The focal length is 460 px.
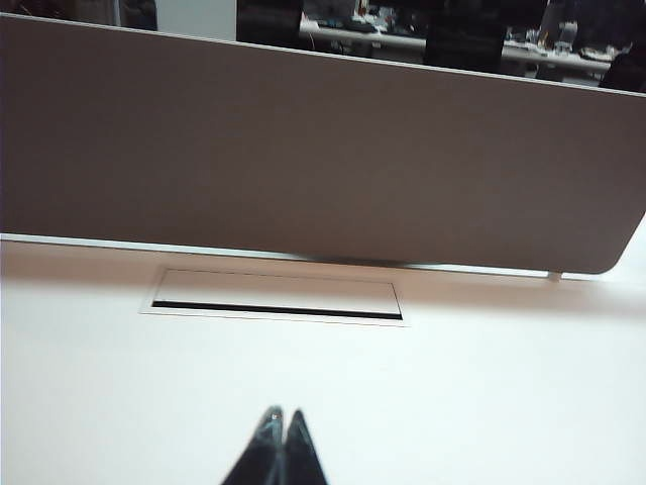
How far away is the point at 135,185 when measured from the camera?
0.713 metres

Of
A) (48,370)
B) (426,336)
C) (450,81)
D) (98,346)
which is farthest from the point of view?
(426,336)

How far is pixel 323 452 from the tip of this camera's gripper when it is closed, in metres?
0.459

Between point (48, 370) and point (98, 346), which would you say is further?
point (98, 346)

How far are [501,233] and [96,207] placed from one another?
0.672 m

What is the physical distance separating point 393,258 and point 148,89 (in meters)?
0.470

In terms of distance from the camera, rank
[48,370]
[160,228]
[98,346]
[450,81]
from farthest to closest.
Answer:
[160,228], [450,81], [98,346], [48,370]

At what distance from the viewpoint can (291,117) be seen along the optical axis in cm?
66.2

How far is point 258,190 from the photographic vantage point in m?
0.727

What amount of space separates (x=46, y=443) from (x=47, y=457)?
19 mm

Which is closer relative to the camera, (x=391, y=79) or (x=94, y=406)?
(x=94, y=406)

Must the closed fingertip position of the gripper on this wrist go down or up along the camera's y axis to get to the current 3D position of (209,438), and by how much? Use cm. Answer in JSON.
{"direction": "down", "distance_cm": 17.7}

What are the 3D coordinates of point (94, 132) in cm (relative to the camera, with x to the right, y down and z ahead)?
(-34.1, -16.0, 66.3)

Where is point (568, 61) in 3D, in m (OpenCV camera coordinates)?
(1.441, -1.110, 2.799)

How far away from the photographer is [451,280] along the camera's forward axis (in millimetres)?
832

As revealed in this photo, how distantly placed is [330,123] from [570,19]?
9.448 ft

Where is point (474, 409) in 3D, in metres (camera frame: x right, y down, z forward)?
(0.182, 0.211, 0.586)

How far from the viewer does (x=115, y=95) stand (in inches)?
24.96

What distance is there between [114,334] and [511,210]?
2.093ft

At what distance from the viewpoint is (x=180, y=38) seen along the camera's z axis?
1.961 ft

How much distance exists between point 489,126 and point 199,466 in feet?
1.924

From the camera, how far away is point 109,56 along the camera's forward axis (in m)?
0.605

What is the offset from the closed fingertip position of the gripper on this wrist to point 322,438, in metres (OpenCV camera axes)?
(-0.001, 0.184, 0.430)

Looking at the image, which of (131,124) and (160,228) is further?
(160,228)

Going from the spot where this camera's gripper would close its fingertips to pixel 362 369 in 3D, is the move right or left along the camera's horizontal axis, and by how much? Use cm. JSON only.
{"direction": "right", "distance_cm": 5.2}

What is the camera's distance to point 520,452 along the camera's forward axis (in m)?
0.542

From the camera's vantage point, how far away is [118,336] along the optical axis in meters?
0.620
